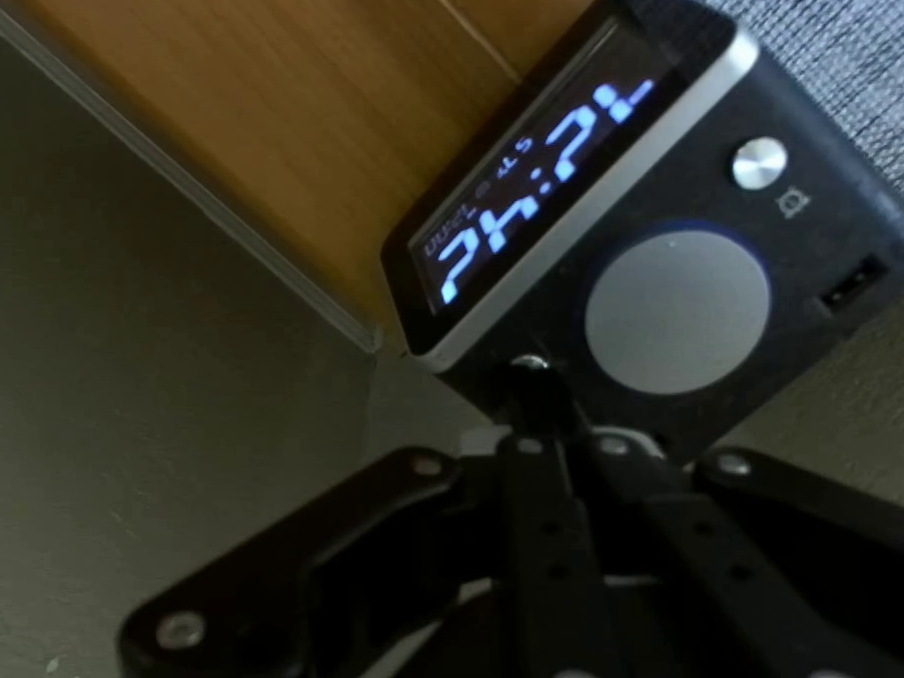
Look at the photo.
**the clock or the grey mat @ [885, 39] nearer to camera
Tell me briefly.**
Should be the clock.

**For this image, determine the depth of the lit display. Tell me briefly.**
173 mm or so.

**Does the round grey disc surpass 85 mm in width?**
No

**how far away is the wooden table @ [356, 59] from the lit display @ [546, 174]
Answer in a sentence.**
That's roughly 68 mm.

